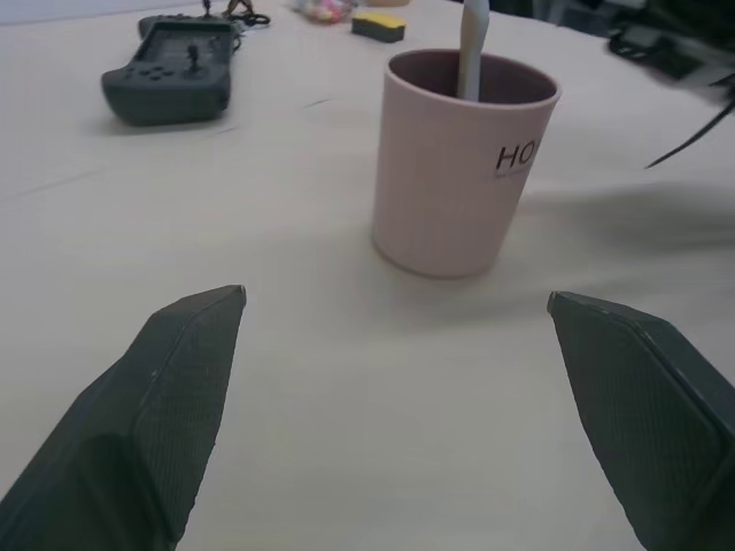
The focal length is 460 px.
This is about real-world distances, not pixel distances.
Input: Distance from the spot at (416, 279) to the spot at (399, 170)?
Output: 0.061m or so.
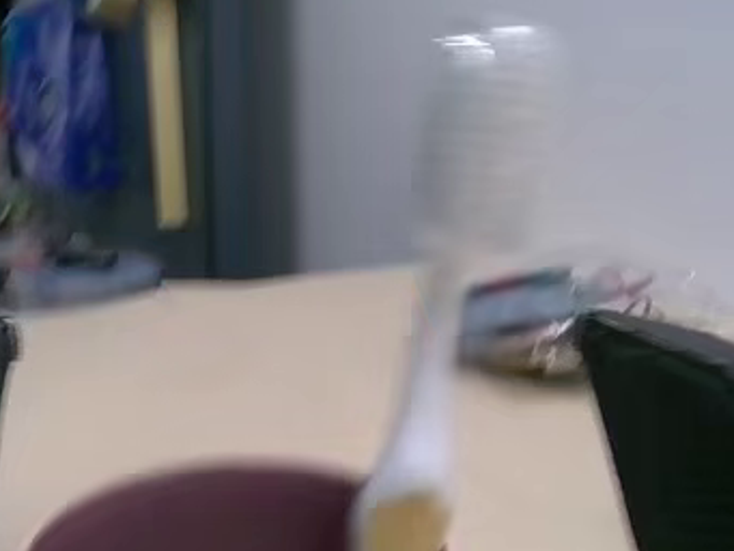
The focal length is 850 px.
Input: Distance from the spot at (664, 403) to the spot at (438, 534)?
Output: 0.099m or so.
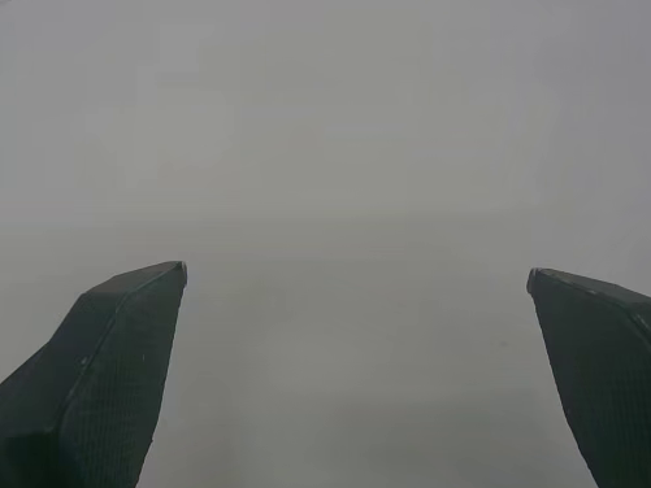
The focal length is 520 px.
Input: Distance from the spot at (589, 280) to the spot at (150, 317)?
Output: 0.076m or so.
